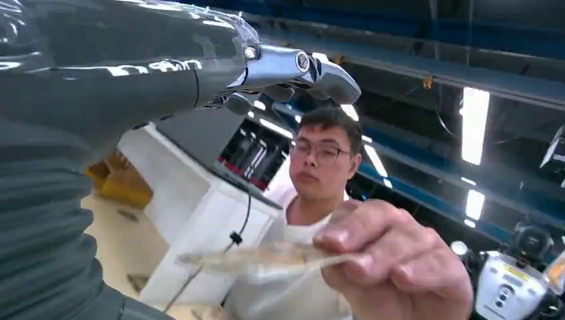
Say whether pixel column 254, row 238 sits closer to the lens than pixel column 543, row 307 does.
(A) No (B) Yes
B
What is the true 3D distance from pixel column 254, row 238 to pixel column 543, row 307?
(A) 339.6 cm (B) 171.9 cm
B
